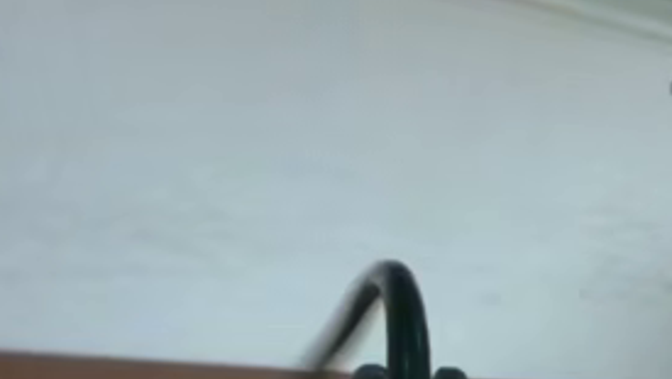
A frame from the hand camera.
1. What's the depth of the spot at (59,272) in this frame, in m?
0.615 m, roughly.
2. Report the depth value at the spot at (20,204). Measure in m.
Its depth is about 0.580 m.
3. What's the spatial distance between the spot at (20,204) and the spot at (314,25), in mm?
Close to 239 mm.
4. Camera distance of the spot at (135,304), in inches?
25.3 in.
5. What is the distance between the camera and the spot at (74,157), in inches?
It's roughly 22.4 in from the lens.
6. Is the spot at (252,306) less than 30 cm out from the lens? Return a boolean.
false
